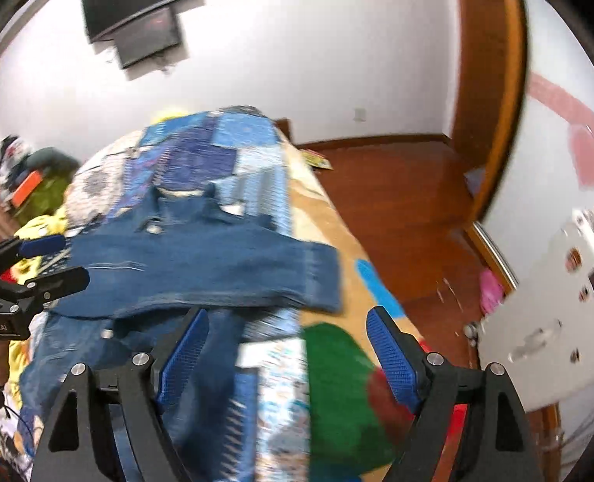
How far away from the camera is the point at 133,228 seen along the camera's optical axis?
1.230ft

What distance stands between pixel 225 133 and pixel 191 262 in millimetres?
504

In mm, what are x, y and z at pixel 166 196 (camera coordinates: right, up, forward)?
(-272, 96, 444)

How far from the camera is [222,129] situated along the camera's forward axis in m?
0.654

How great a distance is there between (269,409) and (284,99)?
1558 mm

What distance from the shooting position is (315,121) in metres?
1.485

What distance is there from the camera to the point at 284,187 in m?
0.439

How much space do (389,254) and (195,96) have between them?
1399 mm

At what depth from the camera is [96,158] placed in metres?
0.598

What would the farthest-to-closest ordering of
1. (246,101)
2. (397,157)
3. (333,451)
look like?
(397,157) → (246,101) → (333,451)

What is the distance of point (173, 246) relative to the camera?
349 mm

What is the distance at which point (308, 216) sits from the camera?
380mm

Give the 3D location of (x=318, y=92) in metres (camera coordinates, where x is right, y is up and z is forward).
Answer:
(0.149, 0.959, 1.327)

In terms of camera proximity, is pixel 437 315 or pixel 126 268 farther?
pixel 437 315

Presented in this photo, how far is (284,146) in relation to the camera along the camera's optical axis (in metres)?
0.655

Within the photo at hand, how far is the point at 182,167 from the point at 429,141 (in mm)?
1942

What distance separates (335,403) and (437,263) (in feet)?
3.050

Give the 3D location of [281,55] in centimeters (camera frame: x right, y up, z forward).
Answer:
(-7.6, 110.0, 110.5)

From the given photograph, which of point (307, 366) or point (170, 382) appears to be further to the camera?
point (307, 366)

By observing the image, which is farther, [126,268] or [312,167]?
[312,167]

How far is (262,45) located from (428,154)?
53.91 inches

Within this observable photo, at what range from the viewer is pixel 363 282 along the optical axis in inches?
12.07

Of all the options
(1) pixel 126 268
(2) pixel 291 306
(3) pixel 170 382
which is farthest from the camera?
(1) pixel 126 268
